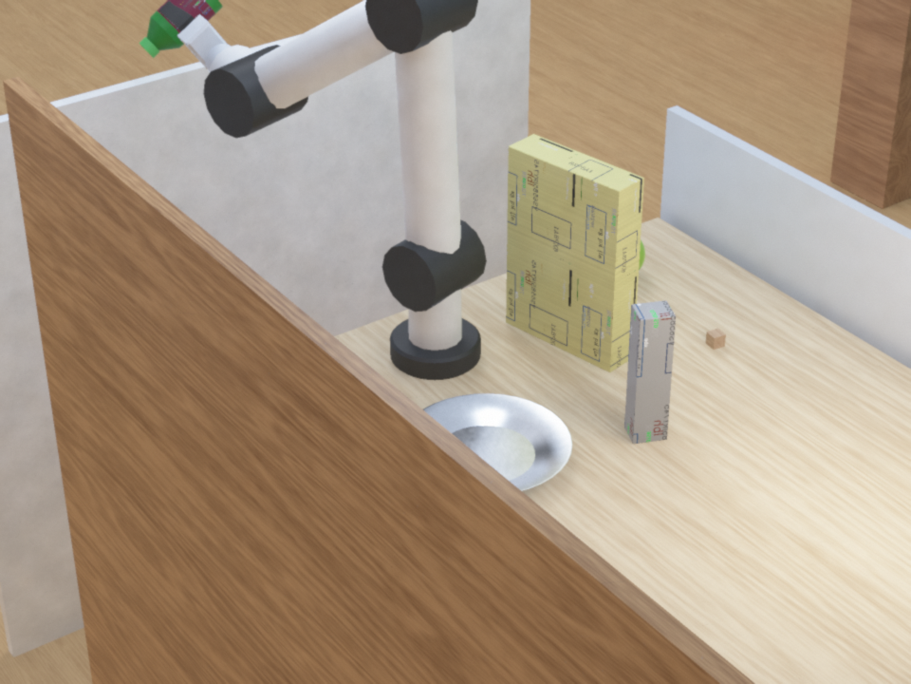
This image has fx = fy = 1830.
The block seen at (715, 338) and the box seen at (649, 371) sit about twenty-seven centimetres from each other.
From the lens, the spot at (337, 169) is about two hundred ninety-seven centimetres away.
Measured from the camera, the closer of the bottle seen at (168, 30) and the spot at (190, 290) is the spot at (190, 290).
The camera sees the block seen at (715, 338) at a depth of two hundred fifty-nine centimetres.
Looking through the camera, the box seen at (649, 371) is about two hundred thirty-five centimetres away.
The depth at the spot at (651, 416) is two hundred thirty-nine centimetres.
The spot at (513, 180) lies at roughly two hundred fifty-three centimetres from the camera.
The distance between the lens and the spot at (541, 429) is two hundred forty-two centimetres.
